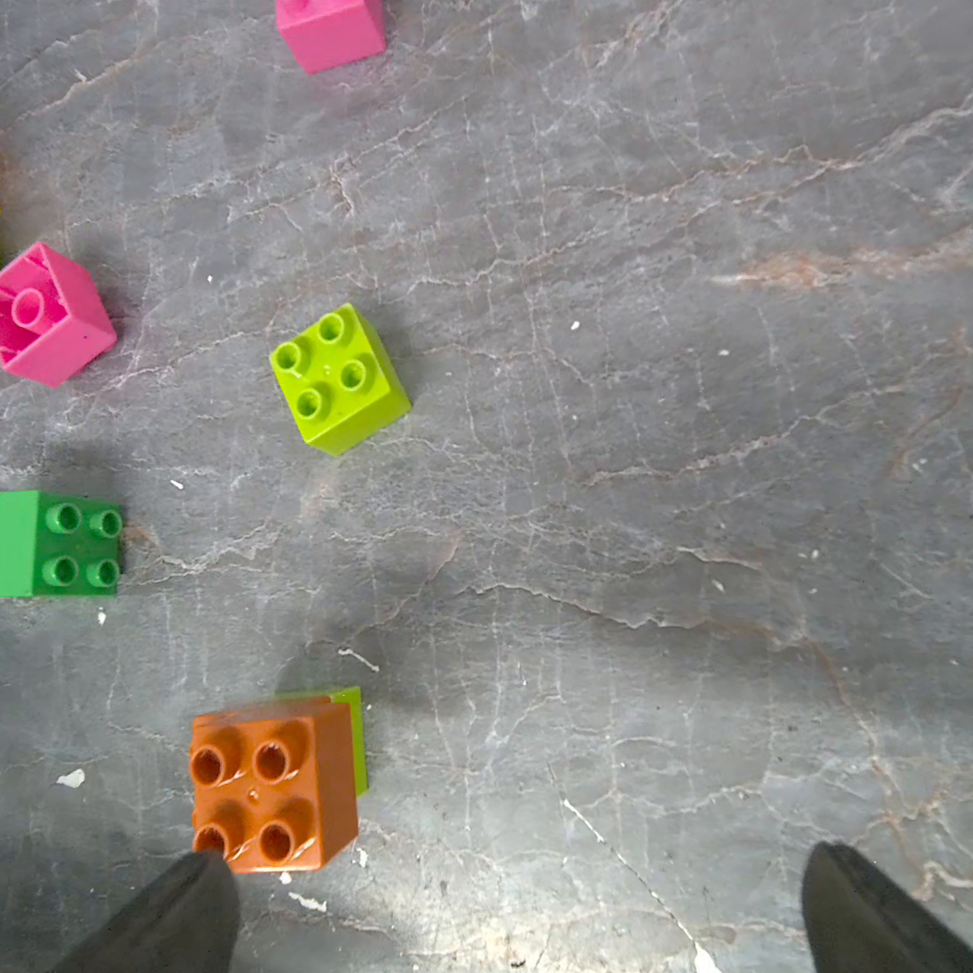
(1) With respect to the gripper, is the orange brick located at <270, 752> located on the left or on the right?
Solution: Hmm, left.
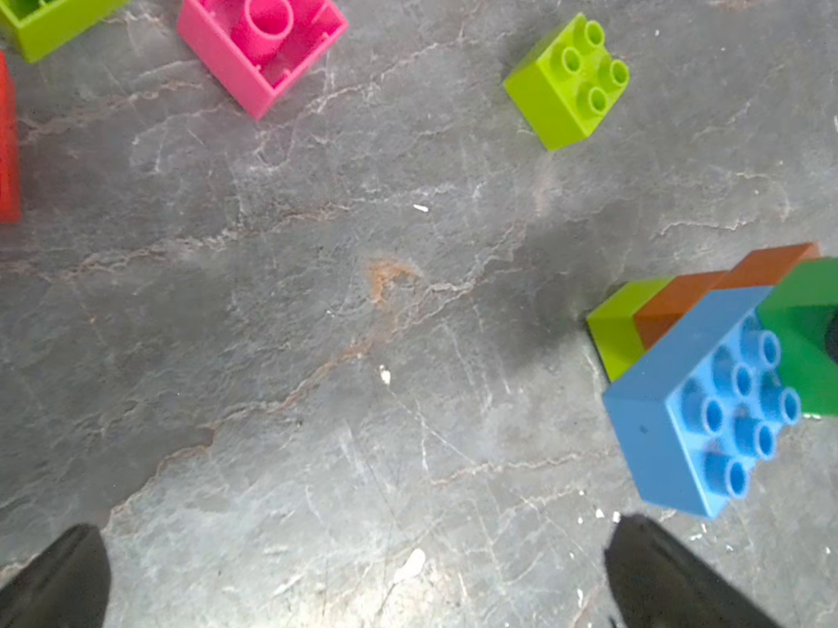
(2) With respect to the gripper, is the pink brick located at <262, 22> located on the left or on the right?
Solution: Hmm, left.
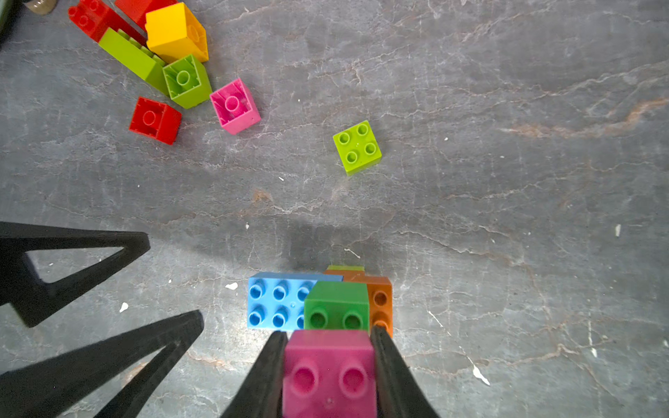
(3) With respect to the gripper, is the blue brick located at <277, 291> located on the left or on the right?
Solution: Hmm, left.
